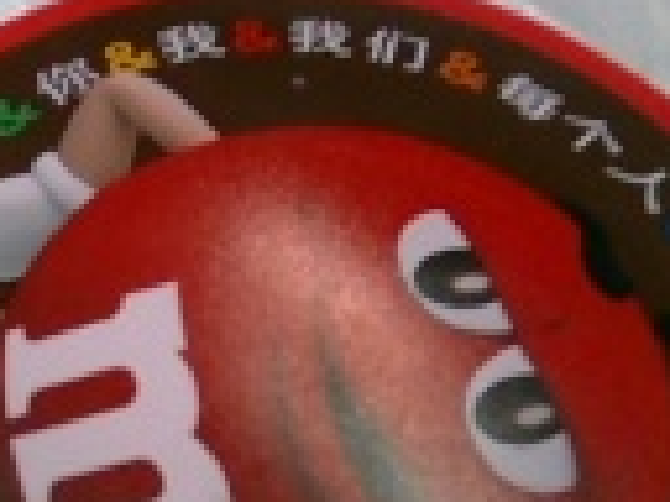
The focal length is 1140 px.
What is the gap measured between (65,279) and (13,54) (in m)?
0.020

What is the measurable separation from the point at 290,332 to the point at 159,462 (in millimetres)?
12

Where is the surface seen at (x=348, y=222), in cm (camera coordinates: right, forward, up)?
(0.1, 7.9, 0.2)

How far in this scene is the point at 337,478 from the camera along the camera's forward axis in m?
0.069

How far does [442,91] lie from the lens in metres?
0.087

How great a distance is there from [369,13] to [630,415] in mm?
36

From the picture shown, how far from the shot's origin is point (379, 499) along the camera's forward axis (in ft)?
0.225

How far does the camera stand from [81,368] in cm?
7.0

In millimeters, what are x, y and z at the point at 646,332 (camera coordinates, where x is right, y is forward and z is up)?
(20, 78, -6)

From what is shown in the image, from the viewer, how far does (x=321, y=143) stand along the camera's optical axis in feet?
0.273

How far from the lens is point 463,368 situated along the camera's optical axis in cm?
7.4

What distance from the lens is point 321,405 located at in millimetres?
71

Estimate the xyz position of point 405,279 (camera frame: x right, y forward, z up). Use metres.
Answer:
(0.004, 0.077, -0.002)

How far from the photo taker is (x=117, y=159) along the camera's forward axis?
80 millimetres

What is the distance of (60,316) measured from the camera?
7.2 cm

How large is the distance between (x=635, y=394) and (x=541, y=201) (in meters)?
0.015
